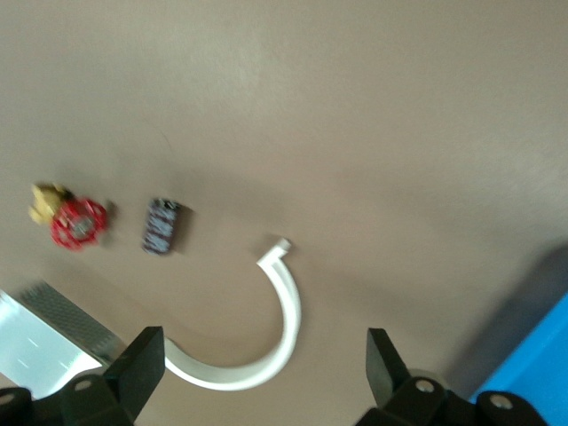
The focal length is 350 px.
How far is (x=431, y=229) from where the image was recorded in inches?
11.33

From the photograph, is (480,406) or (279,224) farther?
(279,224)

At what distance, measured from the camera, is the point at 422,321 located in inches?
12.12

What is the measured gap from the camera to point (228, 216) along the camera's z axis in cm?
32.0

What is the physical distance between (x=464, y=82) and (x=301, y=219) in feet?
0.55

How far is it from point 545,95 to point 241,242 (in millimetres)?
268

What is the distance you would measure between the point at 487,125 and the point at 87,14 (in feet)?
1.15

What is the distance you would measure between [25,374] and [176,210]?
0.26 meters

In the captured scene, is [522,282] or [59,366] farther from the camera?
[59,366]

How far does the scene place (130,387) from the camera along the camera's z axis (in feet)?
0.39

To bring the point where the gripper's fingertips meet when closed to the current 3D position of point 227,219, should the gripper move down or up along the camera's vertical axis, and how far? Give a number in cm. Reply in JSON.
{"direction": "up", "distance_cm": 6.0}

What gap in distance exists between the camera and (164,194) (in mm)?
327

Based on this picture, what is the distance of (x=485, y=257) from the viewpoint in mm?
285

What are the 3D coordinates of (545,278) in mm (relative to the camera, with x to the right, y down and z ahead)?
(212, 50, 279)

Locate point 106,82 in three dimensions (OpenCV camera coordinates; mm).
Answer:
(-164, -122, 312)

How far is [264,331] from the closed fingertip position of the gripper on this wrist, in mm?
184

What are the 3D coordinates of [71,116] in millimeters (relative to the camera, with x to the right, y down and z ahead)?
(-206, -96, 326)

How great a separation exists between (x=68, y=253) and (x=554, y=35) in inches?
18.50

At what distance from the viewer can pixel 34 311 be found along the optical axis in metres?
0.35

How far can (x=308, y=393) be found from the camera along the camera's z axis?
348 mm

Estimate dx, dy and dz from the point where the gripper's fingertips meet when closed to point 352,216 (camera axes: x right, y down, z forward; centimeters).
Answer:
(6.7, -6.3, 13.4)

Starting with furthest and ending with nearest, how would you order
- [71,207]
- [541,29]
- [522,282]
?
[71,207] → [522,282] → [541,29]

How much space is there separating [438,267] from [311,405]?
0.630 ft

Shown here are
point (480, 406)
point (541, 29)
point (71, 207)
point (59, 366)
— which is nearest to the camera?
point (480, 406)

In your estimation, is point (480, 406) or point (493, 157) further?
point (493, 157)

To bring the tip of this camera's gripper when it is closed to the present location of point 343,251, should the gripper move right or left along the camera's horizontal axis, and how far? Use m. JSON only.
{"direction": "right", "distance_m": 0.061}

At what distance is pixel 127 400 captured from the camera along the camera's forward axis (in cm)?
11.7
